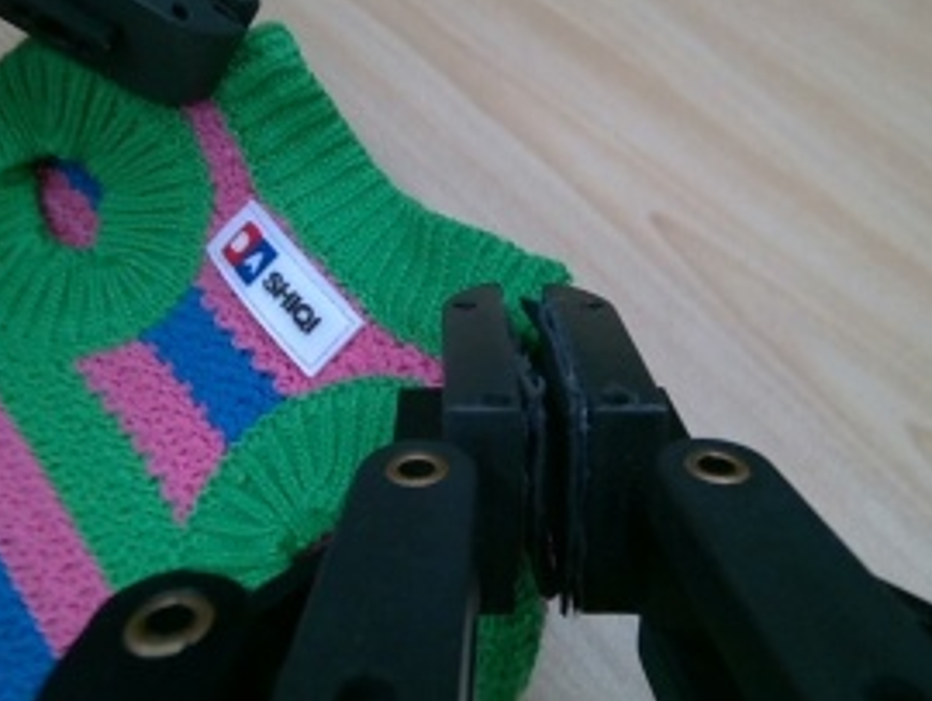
will need to grip the white label, how wide is it
Reply in plain English. -> 0.6 inches
